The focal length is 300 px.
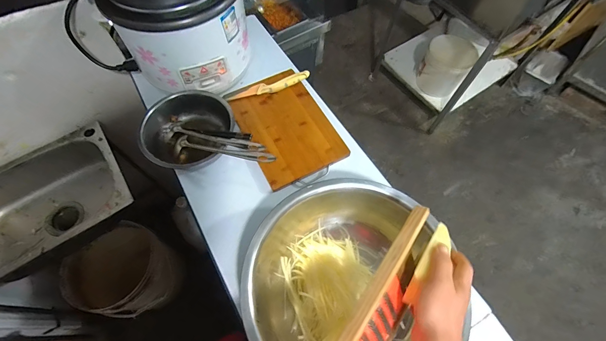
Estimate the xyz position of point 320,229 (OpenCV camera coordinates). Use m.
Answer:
(0.035, 0.118, 0.598)

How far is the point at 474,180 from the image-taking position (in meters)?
1.575

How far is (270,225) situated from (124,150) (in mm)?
813

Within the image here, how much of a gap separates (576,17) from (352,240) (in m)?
1.839

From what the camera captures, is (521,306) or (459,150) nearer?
(521,306)

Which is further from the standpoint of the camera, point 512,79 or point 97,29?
point 512,79

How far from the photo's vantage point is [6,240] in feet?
2.719

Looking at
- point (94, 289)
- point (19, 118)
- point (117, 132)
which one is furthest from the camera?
point (94, 289)

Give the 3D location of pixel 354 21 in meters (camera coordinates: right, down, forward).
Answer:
(0.374, -1.086, 2.190)

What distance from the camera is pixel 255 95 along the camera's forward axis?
0.762 metres

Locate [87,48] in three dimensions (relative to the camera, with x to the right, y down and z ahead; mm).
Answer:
(-572, -324, 796)

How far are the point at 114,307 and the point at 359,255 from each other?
0.844m

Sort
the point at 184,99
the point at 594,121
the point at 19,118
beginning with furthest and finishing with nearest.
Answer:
the point at 594,121 → the point at 19,118 → the point at 184,99

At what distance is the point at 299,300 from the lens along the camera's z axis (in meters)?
0.544

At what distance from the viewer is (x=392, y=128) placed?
174.6 centimetres

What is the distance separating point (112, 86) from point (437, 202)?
1.481 meters

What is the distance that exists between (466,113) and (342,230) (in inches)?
59.78

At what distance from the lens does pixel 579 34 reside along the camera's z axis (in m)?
1.797

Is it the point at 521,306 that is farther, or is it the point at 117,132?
the point at 521,306

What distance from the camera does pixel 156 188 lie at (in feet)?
4.152

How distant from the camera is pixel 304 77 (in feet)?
2.553

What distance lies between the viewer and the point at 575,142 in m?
1.701

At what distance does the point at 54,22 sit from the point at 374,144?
143.7cm
